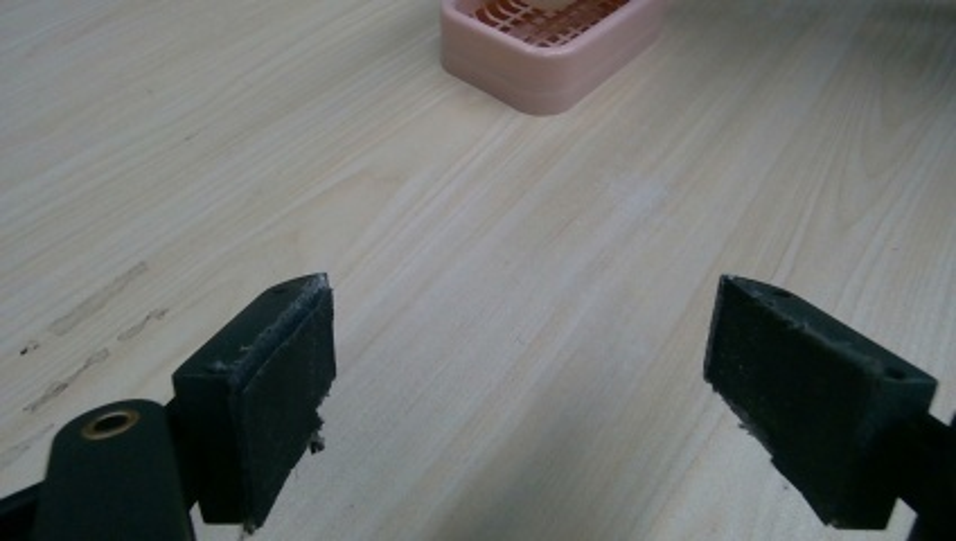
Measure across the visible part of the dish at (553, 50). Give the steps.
Physical size ~ 10.8 cm
Edges: (443, 57), (634, 57)
Size in the image = 634 - 443 = 191 px
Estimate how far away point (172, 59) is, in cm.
28.4
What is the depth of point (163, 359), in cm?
17.6
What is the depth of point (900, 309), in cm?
18.7
